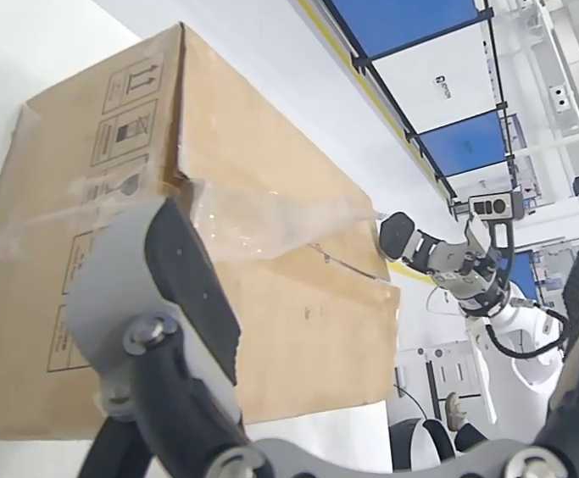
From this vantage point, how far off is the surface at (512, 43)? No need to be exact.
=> About 21 ft.
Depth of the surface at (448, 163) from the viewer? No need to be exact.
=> About 16 ft from the camera.
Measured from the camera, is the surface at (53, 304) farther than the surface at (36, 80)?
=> No.
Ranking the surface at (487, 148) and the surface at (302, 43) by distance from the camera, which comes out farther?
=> The surface at (487, 148) is the more distant one.
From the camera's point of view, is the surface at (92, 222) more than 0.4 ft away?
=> Yes.
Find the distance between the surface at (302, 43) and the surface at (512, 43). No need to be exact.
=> About 21 ft apart.
